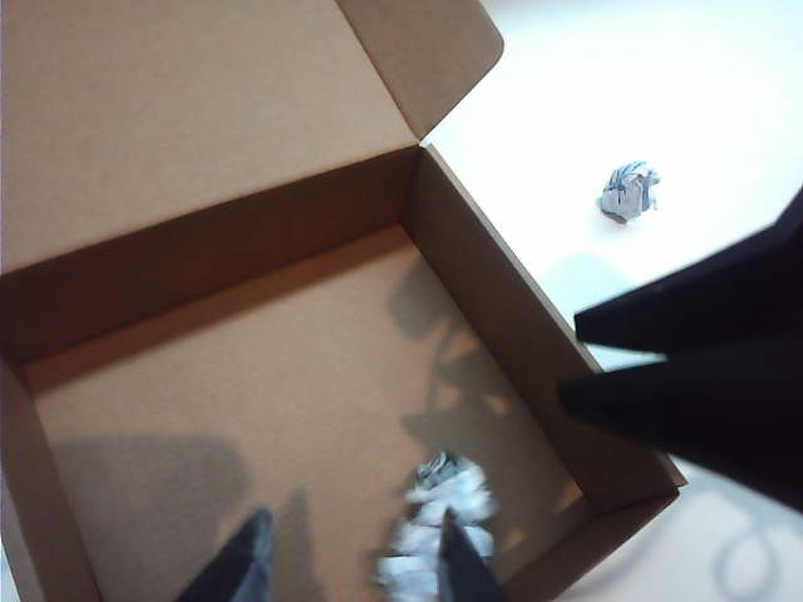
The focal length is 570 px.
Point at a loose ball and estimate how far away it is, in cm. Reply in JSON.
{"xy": [627, 191], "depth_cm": 34.4}
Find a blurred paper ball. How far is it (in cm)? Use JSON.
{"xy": [427, 528], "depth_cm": 24.1}
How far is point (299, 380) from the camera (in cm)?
27.0
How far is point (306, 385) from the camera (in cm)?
26.9
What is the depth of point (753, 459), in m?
0.126
